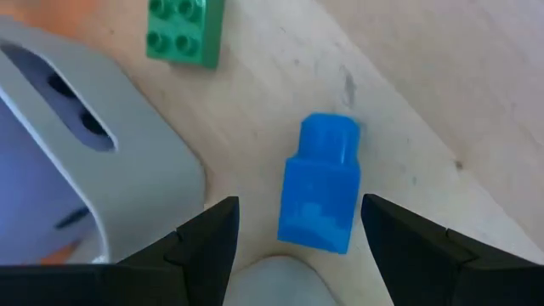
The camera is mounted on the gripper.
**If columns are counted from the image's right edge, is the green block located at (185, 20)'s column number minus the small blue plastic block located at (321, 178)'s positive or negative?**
positive

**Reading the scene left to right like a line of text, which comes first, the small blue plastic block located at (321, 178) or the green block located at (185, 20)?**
the green block

